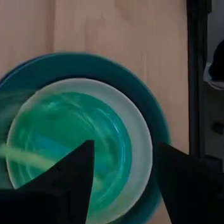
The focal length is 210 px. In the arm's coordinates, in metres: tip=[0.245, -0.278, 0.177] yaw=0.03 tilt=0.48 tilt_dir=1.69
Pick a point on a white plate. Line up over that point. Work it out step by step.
White plate: pixel (142, 136)
Where the gripper would land: (121, 147)
Offset right in the picture ≈ 0.026 m
Offset up in the picture ≈ 0.013 m
Picture right, in the arm's axes = (cos(yaw), sin(yaw)) = (cos(0.03), sin(0.03)) = (1.000, 0.030)
Picture up, in the arm's axes = (-sin(yaw), cos(yaw)) = (-0.030, 1.000)
Move = offset right * picture right + offset up * picture up = 0.026 * (1.000, 0.030) + 0.013 * (-0.030, 1.000) = (0.026, 0.014) m
Goal = tip + move = (0.245, -0.278) + (0.026, 0.014) = (0.271, -0.264) m
Length of the move = sqrt(0.026^2 + 0.014^2) = 0.030 m
Already lined up (within 0.02 m)? 0.030 >= 0.02, so no
